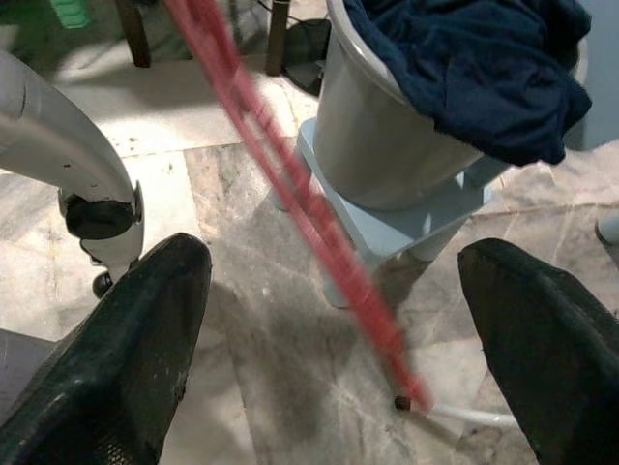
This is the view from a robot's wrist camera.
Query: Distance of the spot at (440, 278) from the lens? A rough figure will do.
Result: Maybe 93 cm.
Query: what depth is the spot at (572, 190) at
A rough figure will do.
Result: 109 cm from the camera.
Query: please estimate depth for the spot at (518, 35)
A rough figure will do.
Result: About 37 cm.
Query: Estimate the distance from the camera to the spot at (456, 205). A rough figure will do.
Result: The camera is 69 cm from the spot at (456, 205).
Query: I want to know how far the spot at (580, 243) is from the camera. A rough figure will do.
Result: Its depth is about 103 cm.
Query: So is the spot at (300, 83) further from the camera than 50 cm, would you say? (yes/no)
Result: yes
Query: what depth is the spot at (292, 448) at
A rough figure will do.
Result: Depth: 74 cm.
